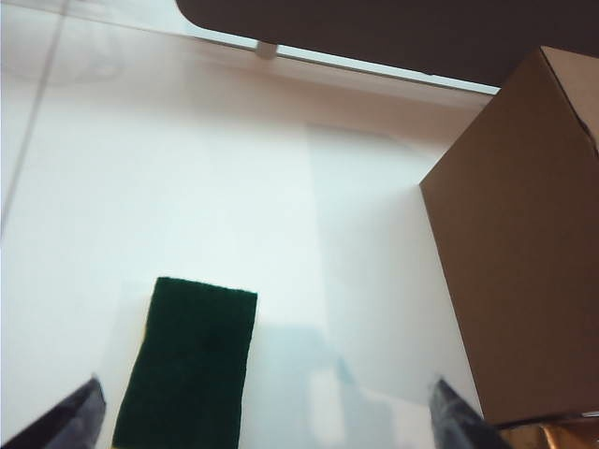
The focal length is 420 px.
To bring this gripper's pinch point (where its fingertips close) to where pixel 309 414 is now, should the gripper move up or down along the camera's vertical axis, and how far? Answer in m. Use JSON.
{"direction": "down", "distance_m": 0.095}

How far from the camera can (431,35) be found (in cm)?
47.0

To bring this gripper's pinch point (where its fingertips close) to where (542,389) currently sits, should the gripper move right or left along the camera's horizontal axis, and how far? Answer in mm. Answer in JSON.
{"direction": "right", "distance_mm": 165}

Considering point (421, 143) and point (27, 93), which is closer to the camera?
point (27, 93)

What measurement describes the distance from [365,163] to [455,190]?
3.98 inches

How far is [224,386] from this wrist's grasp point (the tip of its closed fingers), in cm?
18.6

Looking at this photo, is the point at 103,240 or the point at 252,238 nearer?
the point at 103,240

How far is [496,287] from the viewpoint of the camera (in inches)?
12.94

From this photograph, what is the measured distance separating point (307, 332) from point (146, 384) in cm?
12.4

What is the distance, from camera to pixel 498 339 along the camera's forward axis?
1.063 ft

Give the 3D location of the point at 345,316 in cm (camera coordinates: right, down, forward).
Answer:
(3.1, 7.5, 34.8)

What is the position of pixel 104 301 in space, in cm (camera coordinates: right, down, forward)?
(-14.0, 5.3, 29.5)

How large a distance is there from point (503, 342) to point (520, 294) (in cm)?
4.2

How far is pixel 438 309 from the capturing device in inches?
15.01

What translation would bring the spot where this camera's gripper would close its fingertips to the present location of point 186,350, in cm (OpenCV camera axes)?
(-6.7, 4.1, 17.4)

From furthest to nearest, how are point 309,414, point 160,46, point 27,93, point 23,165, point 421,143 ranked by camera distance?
point 421,143 → point 160,46 → point 27,93 → point 23,165 → point 309,414

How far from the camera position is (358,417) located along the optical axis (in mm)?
309

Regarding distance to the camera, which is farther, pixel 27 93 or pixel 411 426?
pixel 27 93

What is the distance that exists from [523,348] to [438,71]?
350mm

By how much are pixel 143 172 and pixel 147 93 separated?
0.309ft

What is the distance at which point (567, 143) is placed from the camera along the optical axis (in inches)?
10.95

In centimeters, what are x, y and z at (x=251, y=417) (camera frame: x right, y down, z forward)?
(-3.8, 12.9, 28.6)

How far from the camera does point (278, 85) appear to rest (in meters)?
0.468

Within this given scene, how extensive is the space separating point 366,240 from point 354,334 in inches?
3.63

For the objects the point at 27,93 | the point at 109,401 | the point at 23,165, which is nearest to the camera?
the point at 109,401

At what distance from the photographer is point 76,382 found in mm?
265

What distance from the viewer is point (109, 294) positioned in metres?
0.298
